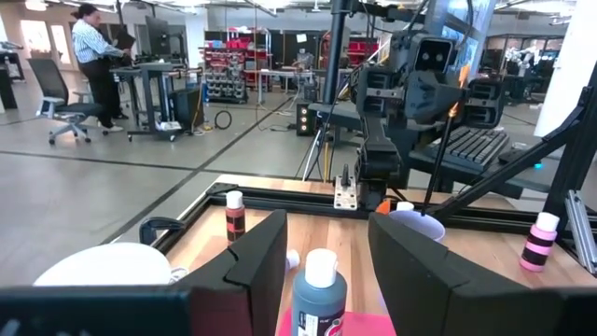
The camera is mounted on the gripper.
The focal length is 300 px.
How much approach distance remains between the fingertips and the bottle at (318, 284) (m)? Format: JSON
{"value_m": 0.112}
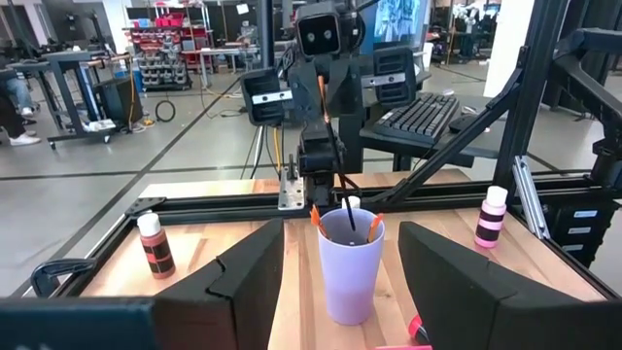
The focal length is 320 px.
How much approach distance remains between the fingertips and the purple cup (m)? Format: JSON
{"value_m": 0.195}
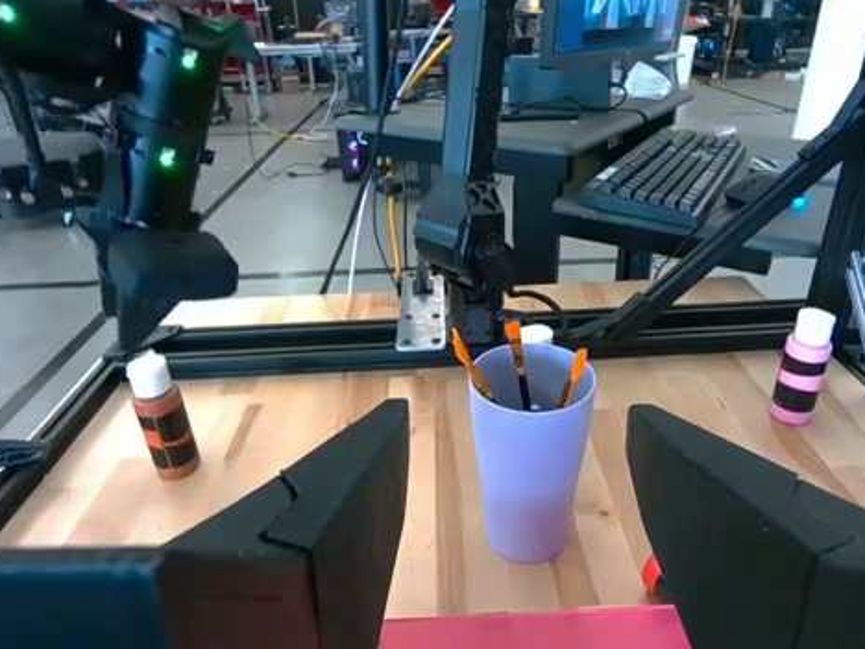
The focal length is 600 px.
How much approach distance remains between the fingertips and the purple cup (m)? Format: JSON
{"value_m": 0.202}
